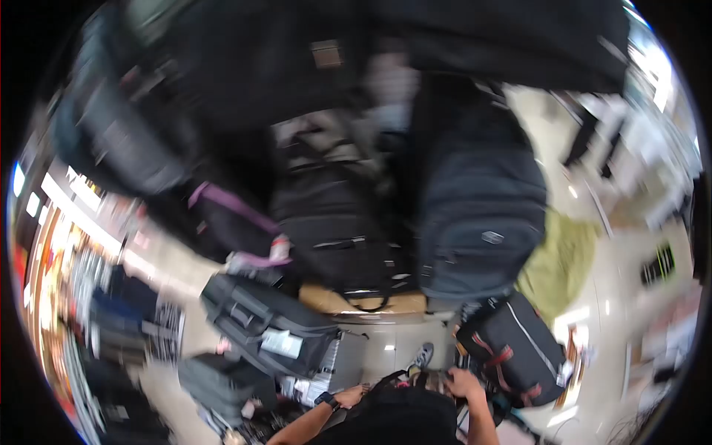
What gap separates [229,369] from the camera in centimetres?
67.9

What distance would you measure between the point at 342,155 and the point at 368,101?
6.64 inches

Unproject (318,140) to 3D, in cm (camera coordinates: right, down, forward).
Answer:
(-8.5, -17.2, 42.9)

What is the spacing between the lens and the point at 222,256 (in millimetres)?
781

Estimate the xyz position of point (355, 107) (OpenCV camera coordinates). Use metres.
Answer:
(-0.015, -0.289, 0.497)

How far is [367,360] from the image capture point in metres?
1.301

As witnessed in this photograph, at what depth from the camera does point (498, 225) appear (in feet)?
1.158

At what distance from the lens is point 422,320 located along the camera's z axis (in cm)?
134.0

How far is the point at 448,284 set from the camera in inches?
24.14

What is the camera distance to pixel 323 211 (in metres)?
0.445

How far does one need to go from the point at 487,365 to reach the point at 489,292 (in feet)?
0.919

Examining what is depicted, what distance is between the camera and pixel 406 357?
4.450 feet

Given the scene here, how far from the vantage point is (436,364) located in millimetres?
1189

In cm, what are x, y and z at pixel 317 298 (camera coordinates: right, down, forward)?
(-21.9, 35.8, 108.5)
